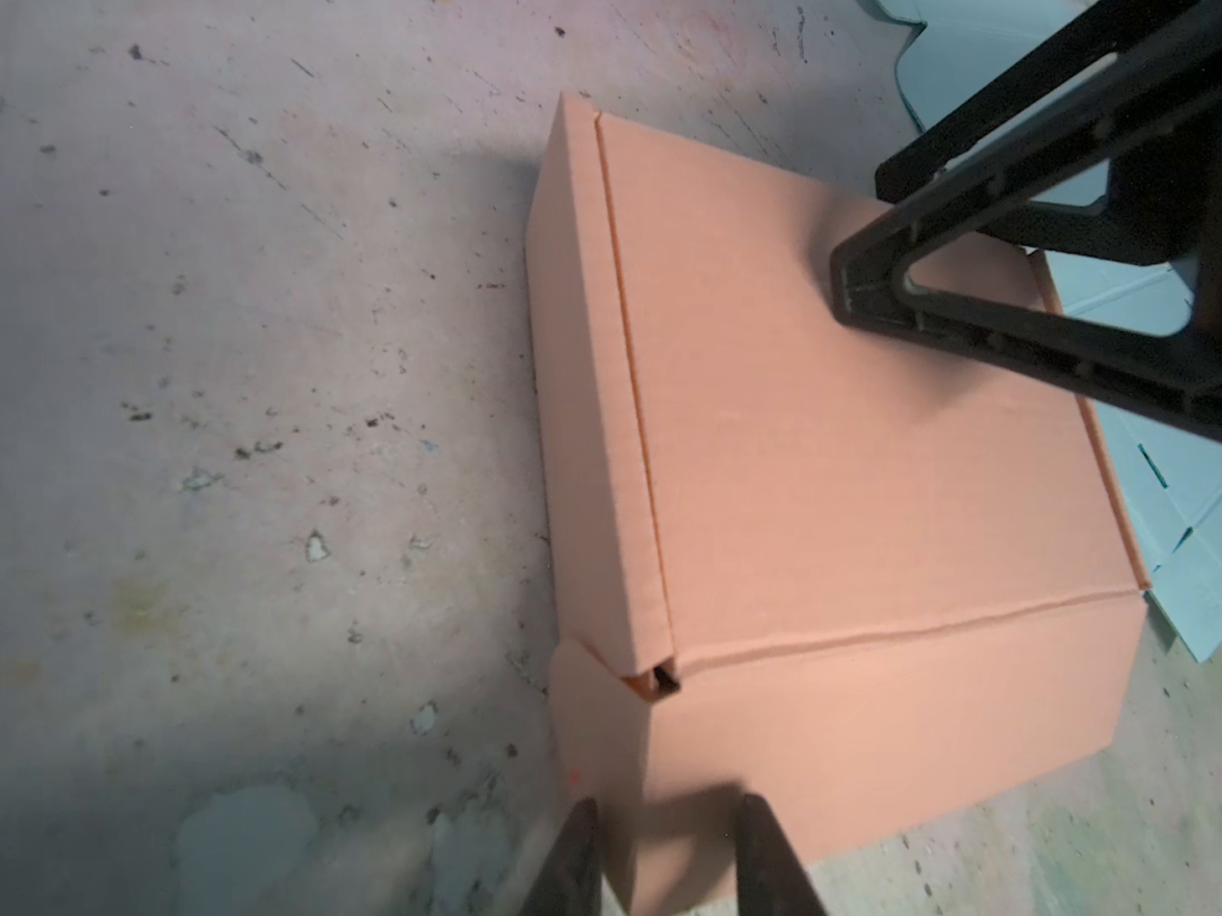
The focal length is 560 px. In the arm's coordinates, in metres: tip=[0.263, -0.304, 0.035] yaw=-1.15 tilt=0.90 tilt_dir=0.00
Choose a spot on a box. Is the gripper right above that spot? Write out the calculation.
Box: at (851, 578)
Where the gripper would land: (660, 825)
Error right in the image ≈ 0.031 m
Error up in the image ≈ 0.038 m
Image right, in the arm's axes = (cos(yaw), sin(yaw)) = (cos(-1.15), sin(-1.15)) = (0.408, -0.913)
Image up, in the arm's axes = (-sin(yaw), cos(yaw)) = (0.913, 0.408)
Move = error right · image right + error up · image up = 0.031 · (0.408, -0.913) + 0.038 · (0.913, 0.408) = (0.047, -0.013) m
Goal = tip + move = (0.263, -0.304) + (0.047, -0.013) = (0.310, -0.317) m
Length of the move = √(0.047² + (-0.013)²) = 0.049 m
Lined up (within 0.02 m)? 0.049 ≥ 0.02, so no
